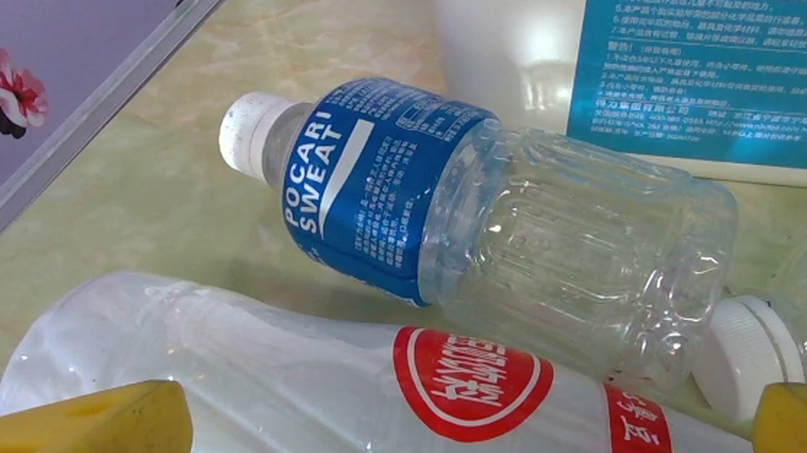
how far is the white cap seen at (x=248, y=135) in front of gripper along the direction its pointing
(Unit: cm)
9.5 cm.

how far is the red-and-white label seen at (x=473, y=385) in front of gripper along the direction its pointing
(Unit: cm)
1.7 cm.

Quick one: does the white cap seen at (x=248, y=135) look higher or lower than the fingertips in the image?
Higher.

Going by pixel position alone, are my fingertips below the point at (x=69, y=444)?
No.

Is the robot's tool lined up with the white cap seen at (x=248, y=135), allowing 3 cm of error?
No.

